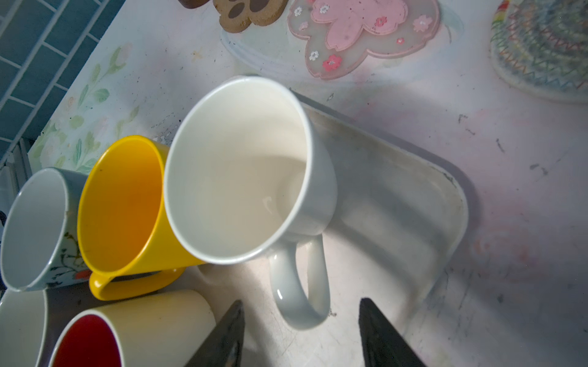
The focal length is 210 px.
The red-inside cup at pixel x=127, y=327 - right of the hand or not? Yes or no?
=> No
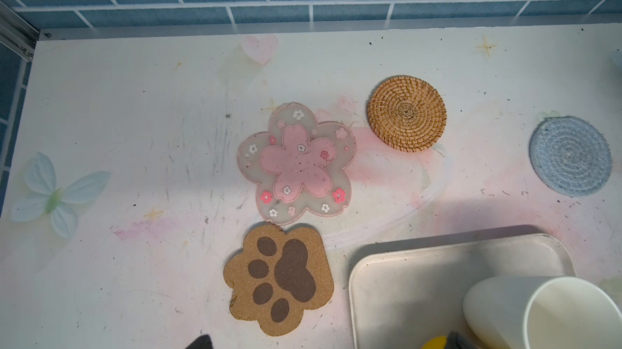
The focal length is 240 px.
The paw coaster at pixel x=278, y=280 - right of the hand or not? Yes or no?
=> No
